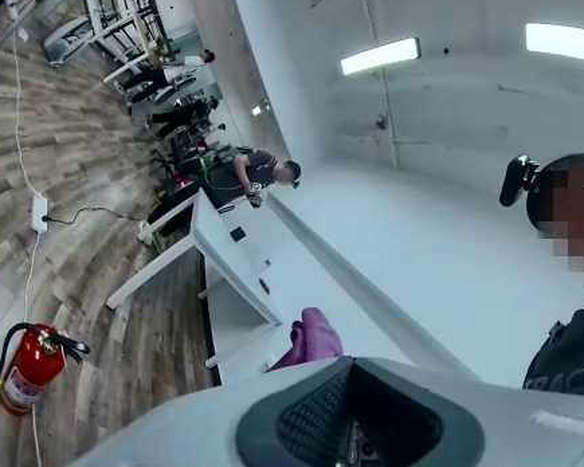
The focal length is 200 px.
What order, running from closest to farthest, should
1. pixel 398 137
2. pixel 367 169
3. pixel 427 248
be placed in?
pixel 427 248, pixel 398 137, pixel 367 169

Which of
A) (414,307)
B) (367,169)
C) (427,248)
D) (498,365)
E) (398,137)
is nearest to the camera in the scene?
(498,365)

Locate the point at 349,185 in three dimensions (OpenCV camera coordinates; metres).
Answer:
(0.749, -0.657, 2.645)

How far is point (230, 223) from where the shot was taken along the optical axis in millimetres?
3540

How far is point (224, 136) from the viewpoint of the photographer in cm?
650.9

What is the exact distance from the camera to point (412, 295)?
3.576 feet

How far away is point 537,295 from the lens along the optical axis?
24.28 inches

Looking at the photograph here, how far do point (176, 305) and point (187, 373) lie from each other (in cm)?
66.8

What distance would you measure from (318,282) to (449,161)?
6.319 feet

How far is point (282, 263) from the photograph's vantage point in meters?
2.150

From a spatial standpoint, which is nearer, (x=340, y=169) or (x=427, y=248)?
(x=427, y=248)

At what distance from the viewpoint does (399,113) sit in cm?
220.8

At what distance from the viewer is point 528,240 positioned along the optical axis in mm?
894

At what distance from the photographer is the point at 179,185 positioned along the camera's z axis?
10.350ft

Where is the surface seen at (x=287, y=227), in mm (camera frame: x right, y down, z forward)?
(-54, -80, 2690)

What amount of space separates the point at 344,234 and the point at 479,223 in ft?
4.093

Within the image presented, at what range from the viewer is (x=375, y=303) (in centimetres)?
131.1

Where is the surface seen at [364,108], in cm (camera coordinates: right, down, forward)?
(95.1, -187.8, 265.2)

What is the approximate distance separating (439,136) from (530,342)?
2220 mm

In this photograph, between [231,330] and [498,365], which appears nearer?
[498,365]

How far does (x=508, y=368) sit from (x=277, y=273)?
197.8 cm

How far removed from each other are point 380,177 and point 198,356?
2813 mm
